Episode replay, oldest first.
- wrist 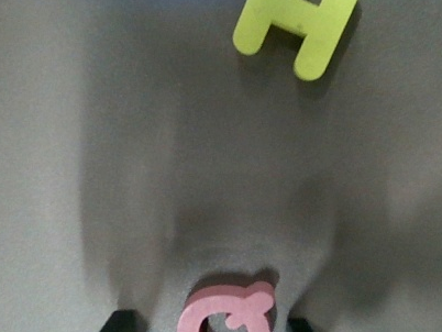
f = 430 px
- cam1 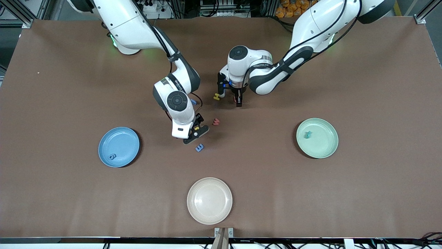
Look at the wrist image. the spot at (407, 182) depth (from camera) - 5 inches
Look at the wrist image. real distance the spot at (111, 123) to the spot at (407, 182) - 4 inches
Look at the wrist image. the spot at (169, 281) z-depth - 6 inches
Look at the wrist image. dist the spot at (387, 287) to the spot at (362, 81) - 3 inches
